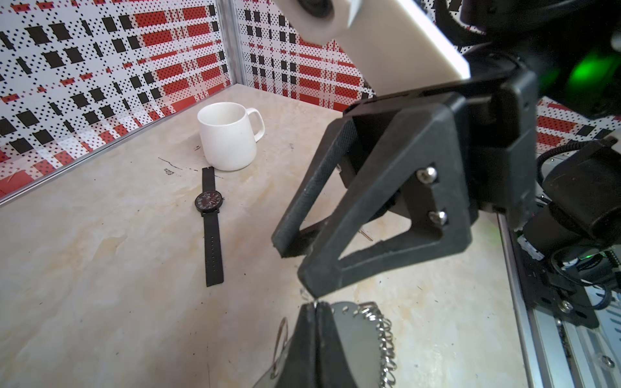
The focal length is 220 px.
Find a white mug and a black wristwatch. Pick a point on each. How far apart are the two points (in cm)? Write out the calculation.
White mug: at (228, 137), depth ≈ 36.0 cm
Black wristwatch: at (210, 201), depth ≈ 34.4 cm
Difference across the image ≈ 10.1 cm
Depth difference = 36.0 − 34.4 = 1.6 cm
Distance = √(difference across the image² + depth difference²) = √(10.1² + 1.6²) = 10.2 cm
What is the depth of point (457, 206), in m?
0.095
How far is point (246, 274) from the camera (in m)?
0.278
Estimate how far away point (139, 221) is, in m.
0.322
